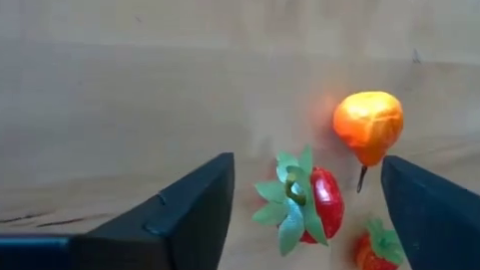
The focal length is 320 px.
Is the gripper pointing at the red strawberry at <314, 205> tightly enough, meaning within 4.4 cm?
[A] No [B] Yes
[B] Yes
Next target the orange fruit at <367, 126>: what gripper-frame move gets the fingertips there?
[A] 3.0 cm to the right, 0.2 cm up, 3.7 cm forward [B] 3.0 cm to the left, 0.2 cm up, 3.7 cm forward
[A] 3.0 cm to the right, 0.2 cm up, 3.7 cm forward
How much does the wrist need to advance for the fingertips to be even with the red strawberry at <314, 205>?
1.7 cm
